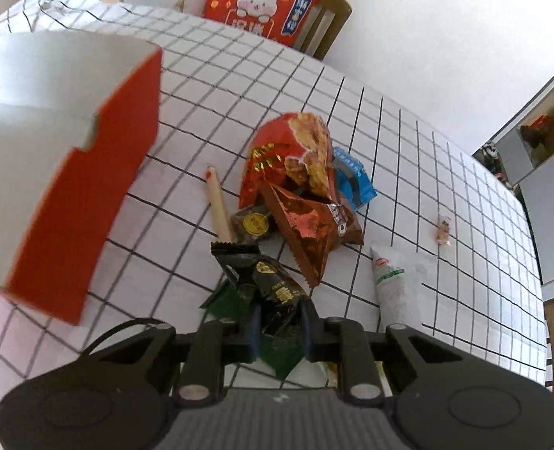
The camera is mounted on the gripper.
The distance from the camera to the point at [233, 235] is 24.5 centimeters.
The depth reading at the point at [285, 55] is 42.5 centimeters.
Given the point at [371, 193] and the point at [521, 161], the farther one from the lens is the point at [521, 161].
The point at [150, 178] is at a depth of 25.1 centimeters.
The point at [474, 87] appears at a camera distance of 86.2 centimeters.
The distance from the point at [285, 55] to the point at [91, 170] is 38.9 centimeters.
